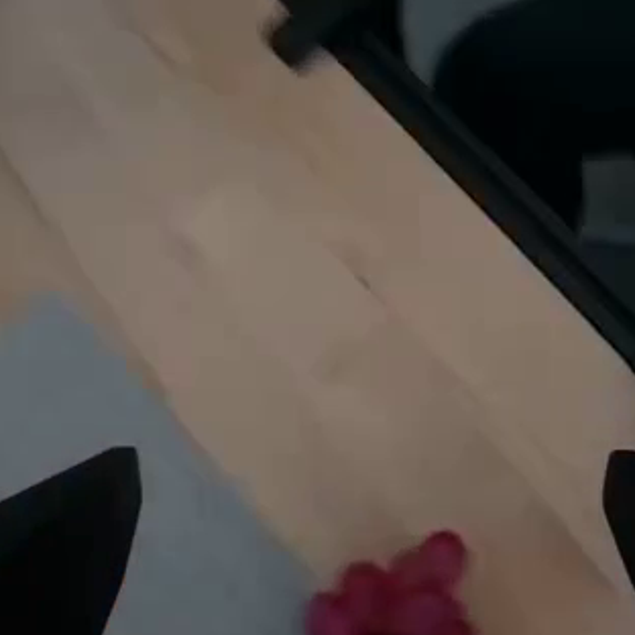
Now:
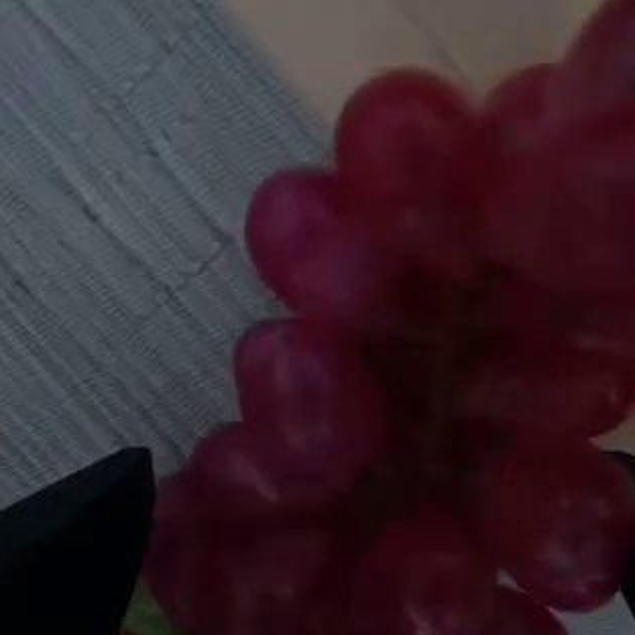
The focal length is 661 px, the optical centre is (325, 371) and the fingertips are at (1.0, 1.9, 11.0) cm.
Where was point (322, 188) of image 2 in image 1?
[331, 600]
